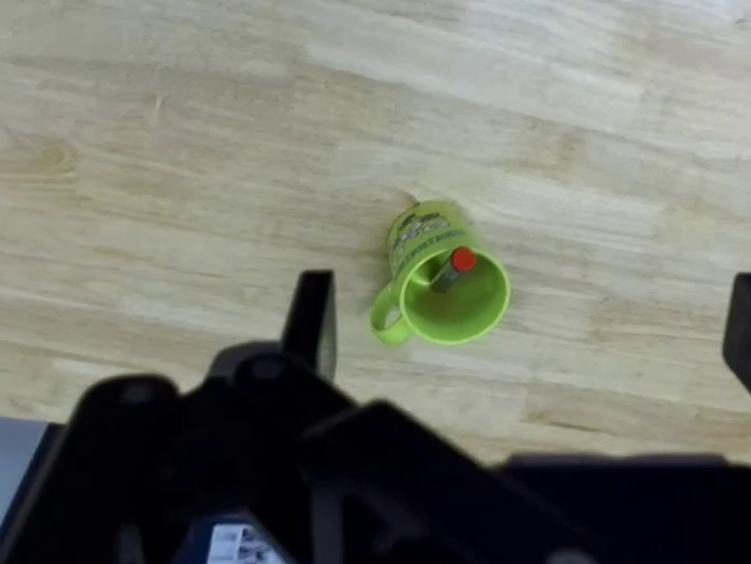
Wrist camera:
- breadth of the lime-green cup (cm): 8.9
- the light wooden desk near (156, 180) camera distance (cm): 58.9
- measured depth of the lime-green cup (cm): 59.4
